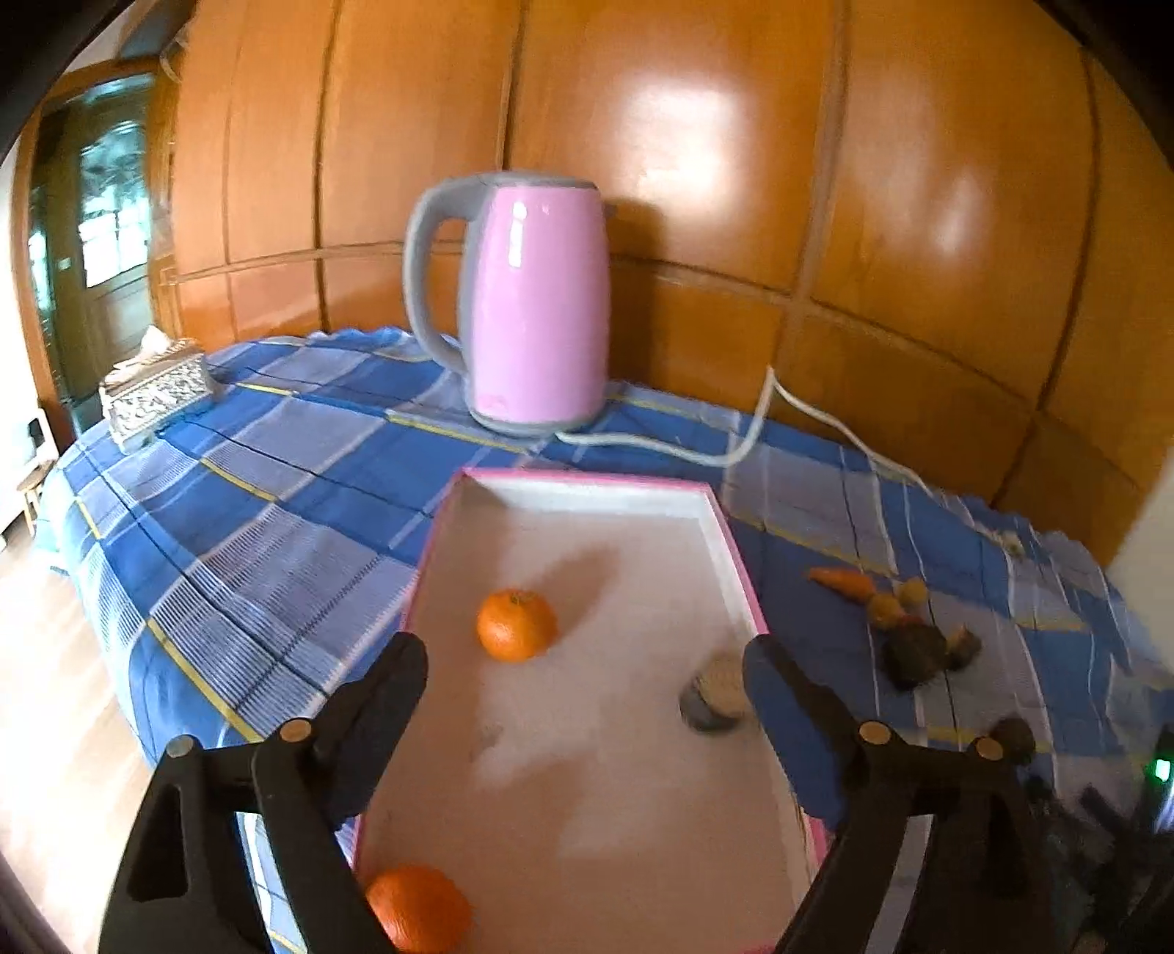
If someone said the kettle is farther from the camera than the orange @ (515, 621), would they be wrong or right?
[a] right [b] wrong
a
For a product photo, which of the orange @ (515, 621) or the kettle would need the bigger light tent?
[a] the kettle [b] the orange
a
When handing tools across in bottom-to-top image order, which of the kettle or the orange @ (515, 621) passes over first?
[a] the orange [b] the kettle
a
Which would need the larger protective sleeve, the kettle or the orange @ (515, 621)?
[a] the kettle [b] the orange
a
